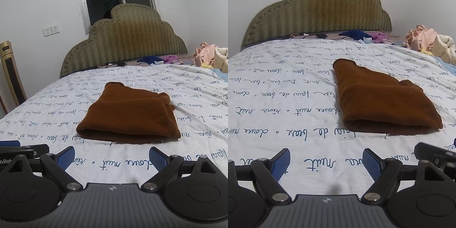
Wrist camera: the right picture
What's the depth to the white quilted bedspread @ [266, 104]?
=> 31.4 centimeters
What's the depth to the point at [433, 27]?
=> 171.5 centimeters
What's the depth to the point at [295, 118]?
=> 29.0 centimeters
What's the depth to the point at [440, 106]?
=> 36.8 centimeters
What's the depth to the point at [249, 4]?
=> 83.0 centimeters
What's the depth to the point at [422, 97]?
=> 31.2 centimeters
